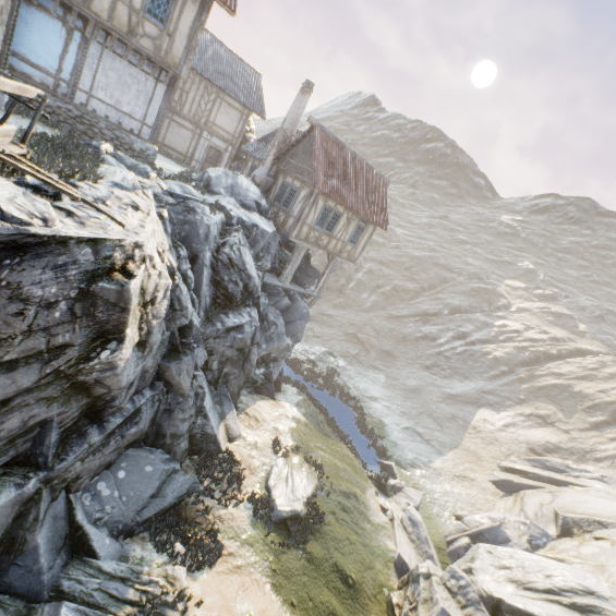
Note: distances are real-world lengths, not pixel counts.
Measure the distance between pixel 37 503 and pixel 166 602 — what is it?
12.4ft

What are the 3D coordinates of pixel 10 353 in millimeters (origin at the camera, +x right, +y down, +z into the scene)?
(-4153, 643, 4925)

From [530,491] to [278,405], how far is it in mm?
17421

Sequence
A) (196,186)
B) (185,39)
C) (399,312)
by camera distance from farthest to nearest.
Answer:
(399,312)
(196,186)
(185,39)

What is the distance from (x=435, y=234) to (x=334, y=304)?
41.4 metres

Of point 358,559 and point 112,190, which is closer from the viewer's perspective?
point 112,190

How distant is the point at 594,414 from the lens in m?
31.9

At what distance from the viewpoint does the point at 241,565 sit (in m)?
10.2

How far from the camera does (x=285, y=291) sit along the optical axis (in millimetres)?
23292

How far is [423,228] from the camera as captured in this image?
245 ft

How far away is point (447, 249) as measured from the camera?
218 ft

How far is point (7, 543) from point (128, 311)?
193 inches

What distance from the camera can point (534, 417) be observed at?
103ft

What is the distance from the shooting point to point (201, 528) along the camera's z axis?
1044cm

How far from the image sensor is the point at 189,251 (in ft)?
39.3

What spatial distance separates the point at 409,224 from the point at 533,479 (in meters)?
60.7

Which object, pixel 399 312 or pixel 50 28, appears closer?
pixel 50 28

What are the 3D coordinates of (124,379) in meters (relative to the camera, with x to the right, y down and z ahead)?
(-3.91, 1.55, 7.50)

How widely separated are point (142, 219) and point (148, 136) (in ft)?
35.1

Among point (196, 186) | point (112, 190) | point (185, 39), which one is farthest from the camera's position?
point (196, 186)

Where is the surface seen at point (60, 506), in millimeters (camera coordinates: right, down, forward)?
(-5309, 4267, 7478)

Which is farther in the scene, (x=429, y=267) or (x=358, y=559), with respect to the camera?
(x=429, y=267)

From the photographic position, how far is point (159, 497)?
986 centimetres
